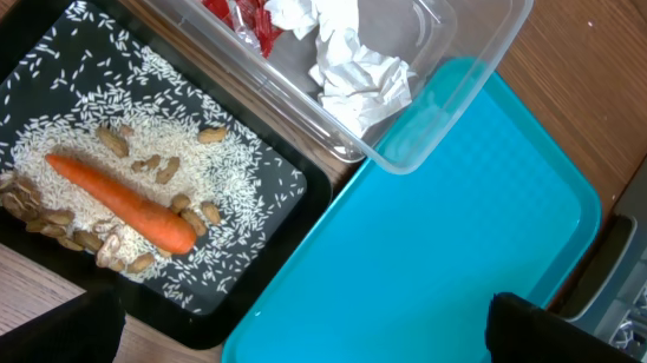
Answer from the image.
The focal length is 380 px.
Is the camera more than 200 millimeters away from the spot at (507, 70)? Yes
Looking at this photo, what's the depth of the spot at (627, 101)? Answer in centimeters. Maybe 49.4 centimeters.
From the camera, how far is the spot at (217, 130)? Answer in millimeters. 331 millimeters from the camera.
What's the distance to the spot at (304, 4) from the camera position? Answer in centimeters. Looks like 30.0 centimeters.
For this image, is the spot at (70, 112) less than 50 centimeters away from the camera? Yes
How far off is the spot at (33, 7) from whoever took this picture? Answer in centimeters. Its depth is about 26.2 centimeters.
